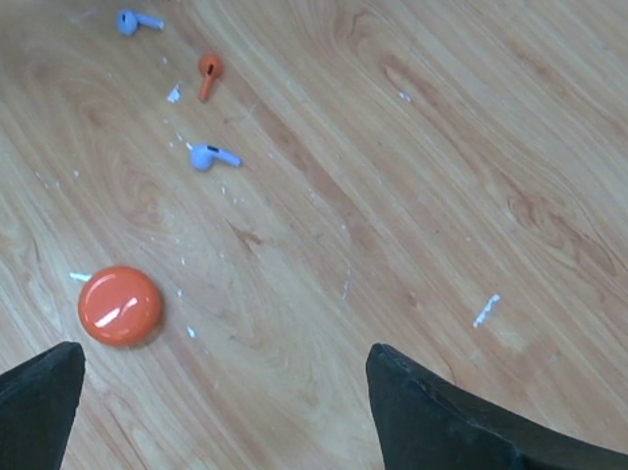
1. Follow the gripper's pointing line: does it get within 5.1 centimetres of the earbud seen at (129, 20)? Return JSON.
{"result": false}
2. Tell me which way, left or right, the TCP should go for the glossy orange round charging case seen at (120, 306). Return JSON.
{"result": "left"}
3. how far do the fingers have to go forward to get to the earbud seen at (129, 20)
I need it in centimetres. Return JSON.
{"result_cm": 29.9}
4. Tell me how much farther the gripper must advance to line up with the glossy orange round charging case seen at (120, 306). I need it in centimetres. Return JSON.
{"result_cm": 11.3}
